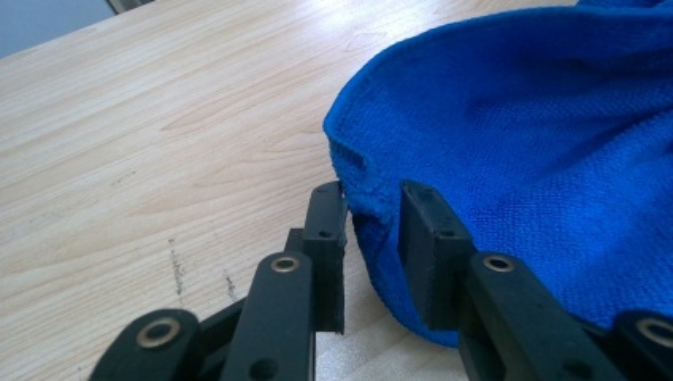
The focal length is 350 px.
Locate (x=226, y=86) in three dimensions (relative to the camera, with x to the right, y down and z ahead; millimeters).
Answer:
(-72, -67, 223)

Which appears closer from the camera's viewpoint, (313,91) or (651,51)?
(651,51)

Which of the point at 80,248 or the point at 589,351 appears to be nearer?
the point at 589,351

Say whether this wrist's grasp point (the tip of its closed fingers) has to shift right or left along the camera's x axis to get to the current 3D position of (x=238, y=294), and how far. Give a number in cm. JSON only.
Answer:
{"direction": "left", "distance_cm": 5.0}

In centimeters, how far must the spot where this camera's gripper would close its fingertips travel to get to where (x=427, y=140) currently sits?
3.8

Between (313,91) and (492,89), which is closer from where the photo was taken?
(492,89)

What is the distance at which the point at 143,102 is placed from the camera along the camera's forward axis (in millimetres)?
226

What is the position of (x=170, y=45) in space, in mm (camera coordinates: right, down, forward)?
(-128, -112, 263)

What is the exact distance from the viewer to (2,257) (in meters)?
0.17

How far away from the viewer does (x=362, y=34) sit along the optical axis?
23.4 centimetres

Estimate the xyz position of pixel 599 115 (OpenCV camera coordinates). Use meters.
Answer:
(0.100, -0.029, 0.131)

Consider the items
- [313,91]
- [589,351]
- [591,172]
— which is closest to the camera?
[589,351]

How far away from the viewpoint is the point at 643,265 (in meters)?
0.10

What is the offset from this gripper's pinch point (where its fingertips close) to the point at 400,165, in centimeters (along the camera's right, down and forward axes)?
(1.2, -1.6, 0.2)

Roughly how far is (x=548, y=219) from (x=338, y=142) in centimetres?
7.6

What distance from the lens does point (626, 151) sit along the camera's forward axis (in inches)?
4.82

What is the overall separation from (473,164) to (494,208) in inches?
0.77

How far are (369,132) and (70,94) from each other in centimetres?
24.8

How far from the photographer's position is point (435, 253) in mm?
71

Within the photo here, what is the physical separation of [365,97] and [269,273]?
2.59 inches

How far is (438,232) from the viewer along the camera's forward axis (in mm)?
72

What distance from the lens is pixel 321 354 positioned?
12.4 centimetres

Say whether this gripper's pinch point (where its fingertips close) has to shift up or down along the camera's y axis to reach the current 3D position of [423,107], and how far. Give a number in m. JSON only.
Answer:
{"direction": "up", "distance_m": 0.038}

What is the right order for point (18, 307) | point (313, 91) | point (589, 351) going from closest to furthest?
point (589, 351)
point (18, 307)
point (313, 91)

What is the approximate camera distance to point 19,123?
233mm
